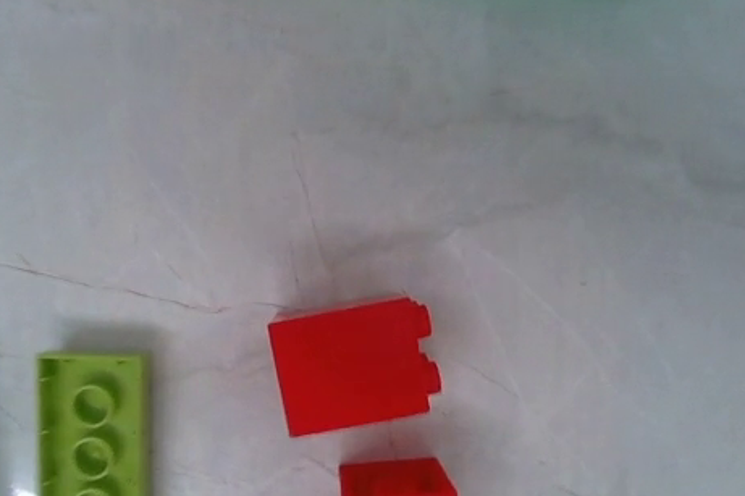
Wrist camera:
### If you faced the camera, which of your ears, right or left, would be farther from the lime green brick @ (94,398)?
[a] right
[b] left
[b] left

### Suppose the red lego @ (353,367) and the lime green brick @ (94,398) trade spots. Would the red lego @ (353,367) then be the one farther left in the image?
[a] no
[b] yes
[b] yes

